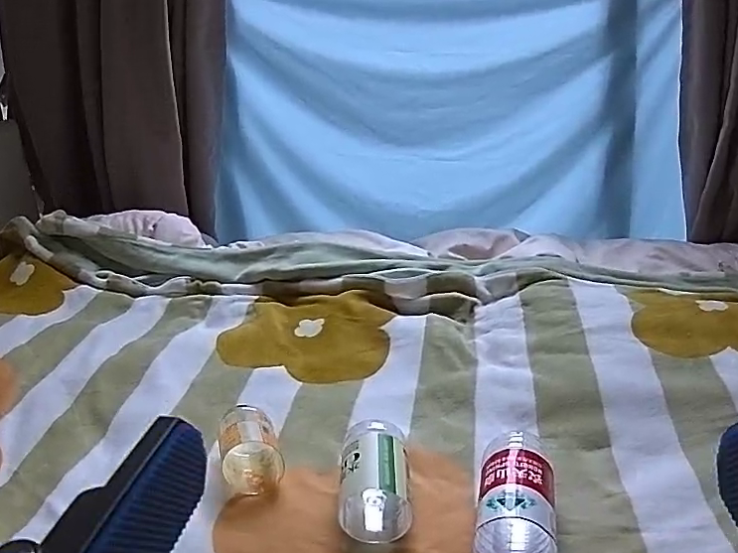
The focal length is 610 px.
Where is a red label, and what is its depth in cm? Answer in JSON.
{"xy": [519, 467], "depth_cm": 45.9}
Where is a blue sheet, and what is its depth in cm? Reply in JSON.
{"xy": [404, 108], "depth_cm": 130.9}
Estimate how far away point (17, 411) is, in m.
0.547
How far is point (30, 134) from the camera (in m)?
1.102
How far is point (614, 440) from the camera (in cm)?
57.8
